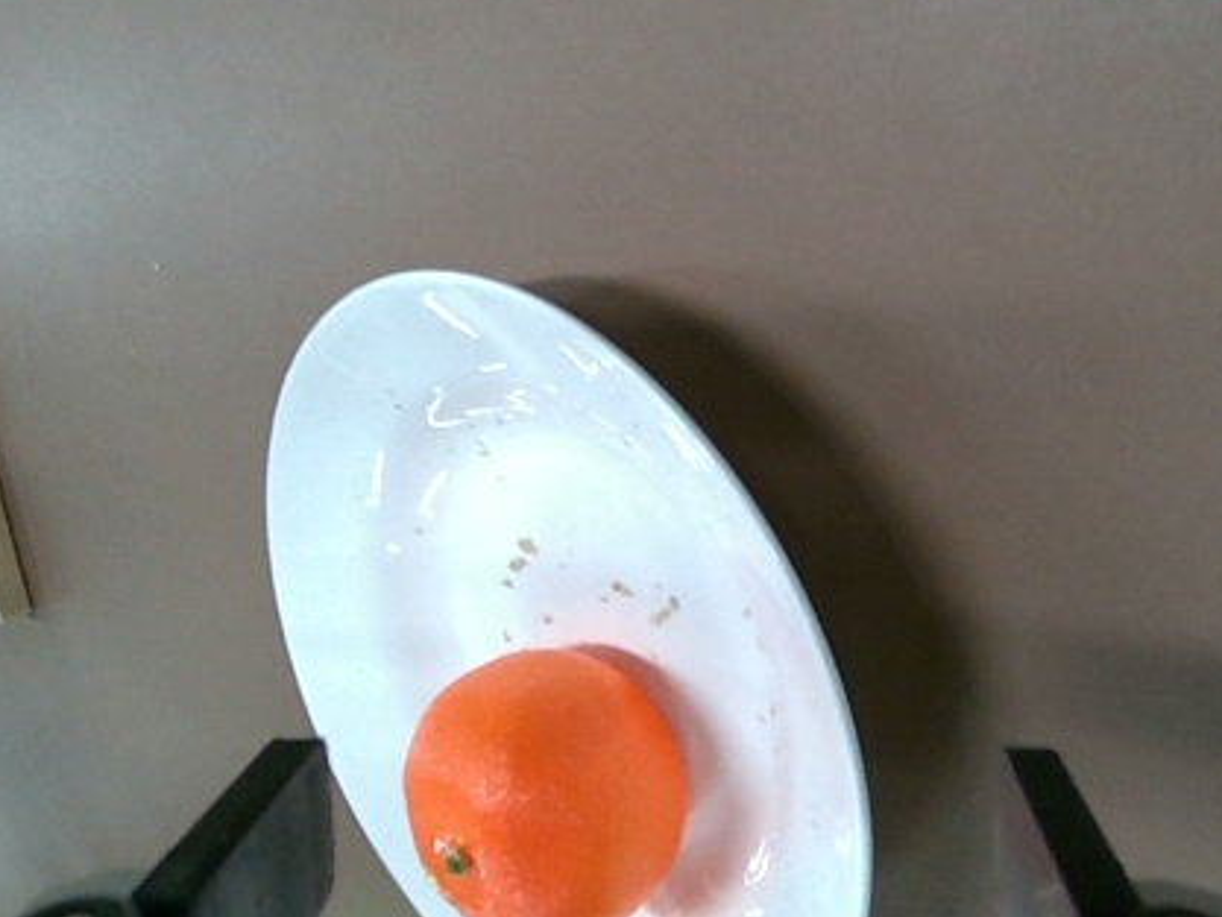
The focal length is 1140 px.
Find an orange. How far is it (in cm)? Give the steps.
Location: (543, 771)
Edges: (466, 674), (627, 915)
Apparent size = √((627 - 466)² + (915 - 674)²) = 290 px
Real size ≈ 7.4 cm
Distance = focal length × real size / apparent size = 1140 × 7.4 / 290 = 29.1 cm
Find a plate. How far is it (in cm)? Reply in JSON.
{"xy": [490, 487], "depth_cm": 33.4}
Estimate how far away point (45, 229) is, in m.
0.502
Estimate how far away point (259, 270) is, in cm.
39.7
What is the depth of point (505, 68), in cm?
29.7
